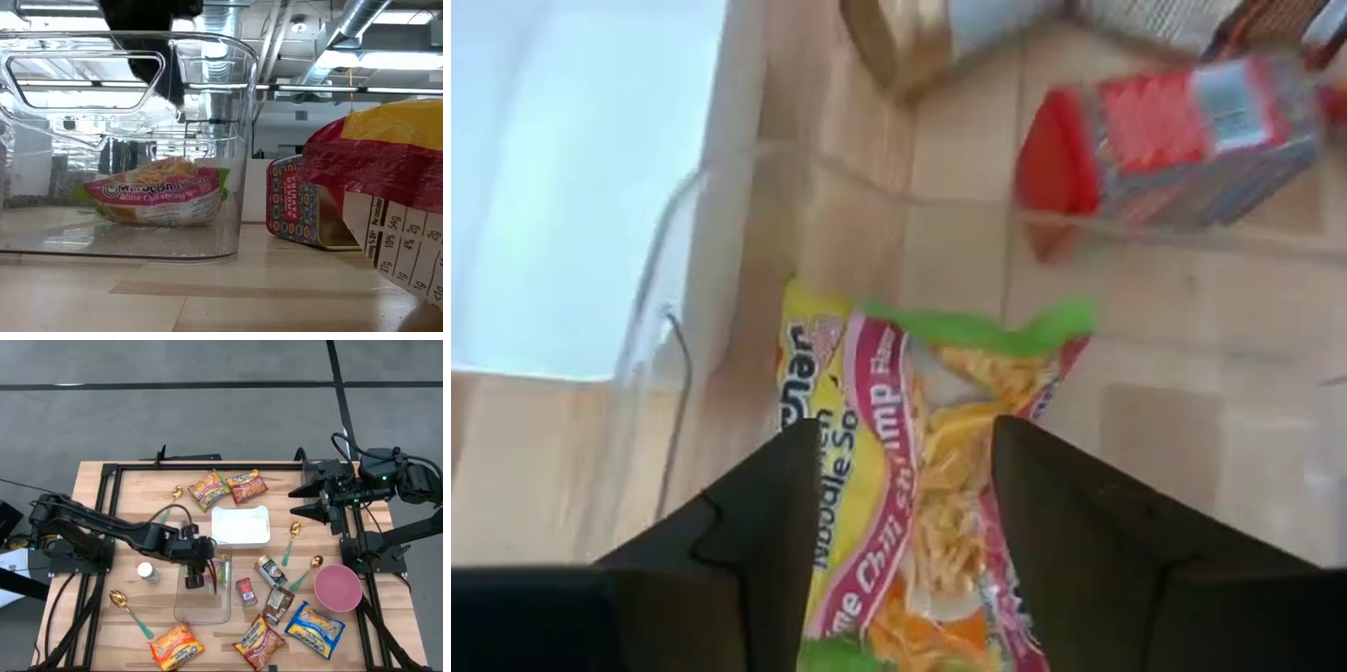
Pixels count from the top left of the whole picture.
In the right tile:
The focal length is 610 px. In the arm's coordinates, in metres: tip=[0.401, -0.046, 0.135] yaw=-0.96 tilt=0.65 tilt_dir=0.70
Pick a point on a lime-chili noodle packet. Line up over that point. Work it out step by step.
Lime-chili noodle packet: at (916, 494)
Where the gripper would land: (912, 480)
Gap right in the picture ≈ 0.002 m
Gap up in the picture ≈ -0.004 m
Picture right, in the arm's axes = (cos(yaw), sin(yaw)) = (cos(-0.96), sin(-0.96)) = (0.574, -0.819)
Picture up, in the arm's axes = (-sin(yaw), cos(yaw)) = (0.819, 0.574)
Move = gap right × picture right + gap up × picture up = 0.002 × (0.574, -0.819) + (-0.004) × (0.819, 0.574) = (-0.002, -0.004) m
New position = tip + move = (0.401, -0.046) + (-0.002, -0.004) = (0.399, -0.050) m
Length of the move = √((-0.002)² + (-0.004)²) = 0.004 m
Lined up already (within 0.02 m)? 0.004 < 0.02, so yes
